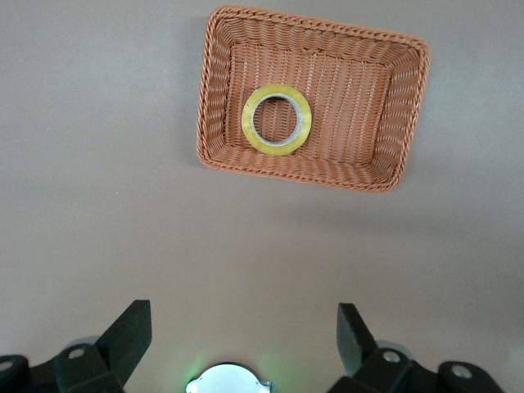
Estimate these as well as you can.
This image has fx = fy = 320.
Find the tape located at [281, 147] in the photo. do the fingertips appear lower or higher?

Lower

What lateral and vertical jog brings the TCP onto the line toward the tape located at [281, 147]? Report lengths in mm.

39 millimeters to the right and 118 millimeters up

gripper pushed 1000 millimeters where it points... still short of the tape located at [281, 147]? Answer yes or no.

No

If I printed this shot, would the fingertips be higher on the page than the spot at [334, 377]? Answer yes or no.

Yes

